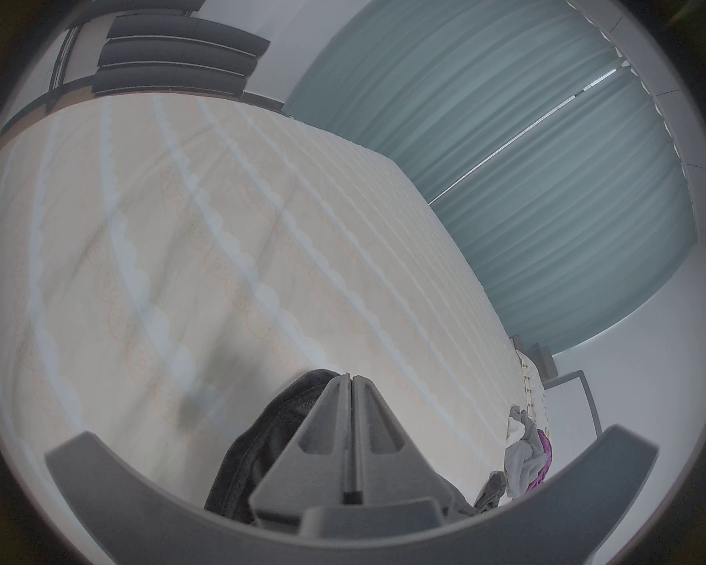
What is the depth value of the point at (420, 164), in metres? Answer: 1.161 metres
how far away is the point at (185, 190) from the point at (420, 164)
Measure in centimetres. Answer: 141.3 centimetres
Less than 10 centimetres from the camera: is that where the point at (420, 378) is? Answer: no
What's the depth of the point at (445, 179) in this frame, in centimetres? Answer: 112.5 centimetres
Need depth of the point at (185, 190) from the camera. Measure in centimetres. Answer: 12.7 centimetres
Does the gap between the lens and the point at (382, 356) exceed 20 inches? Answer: no
